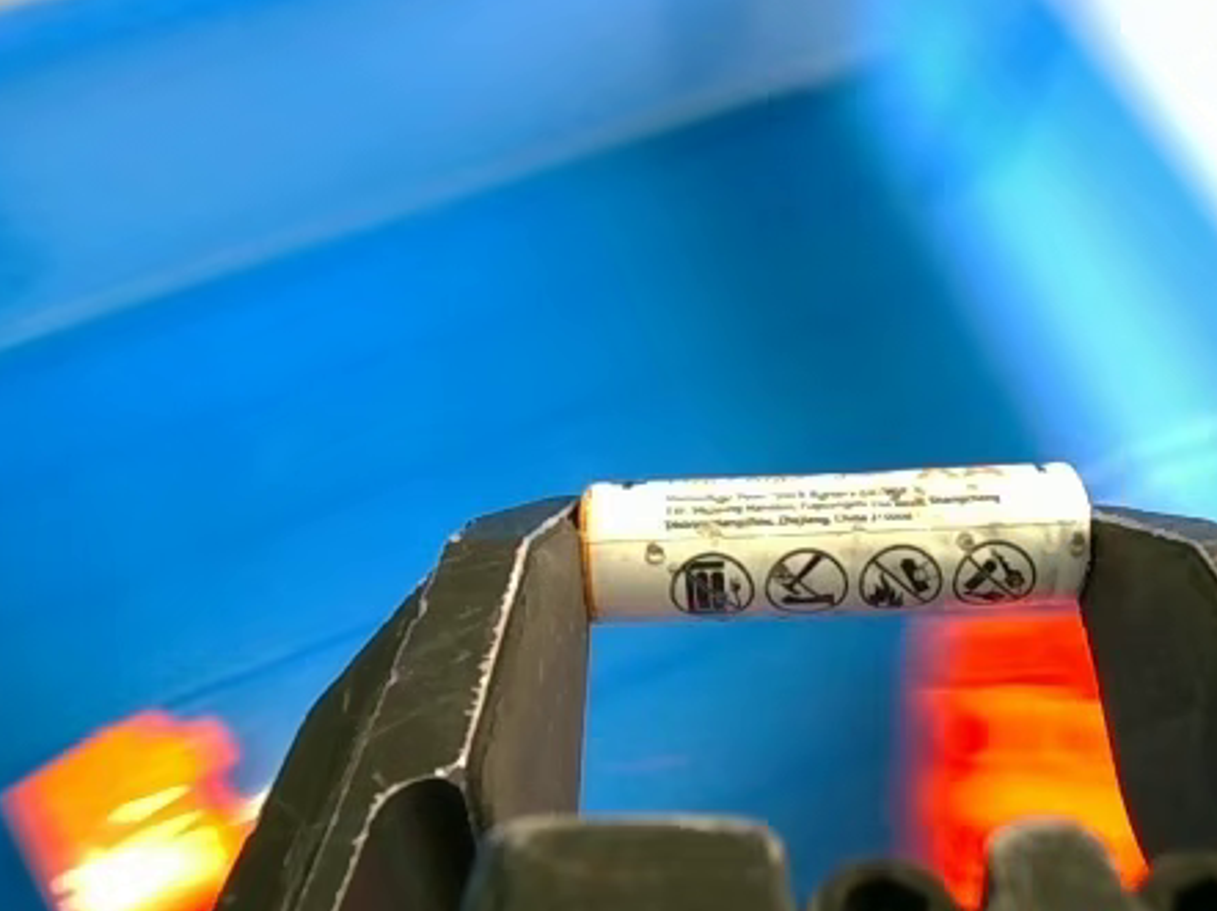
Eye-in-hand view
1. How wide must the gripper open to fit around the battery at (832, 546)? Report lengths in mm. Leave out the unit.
13
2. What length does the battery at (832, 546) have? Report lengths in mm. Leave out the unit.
46
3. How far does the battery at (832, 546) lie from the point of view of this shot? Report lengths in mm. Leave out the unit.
100
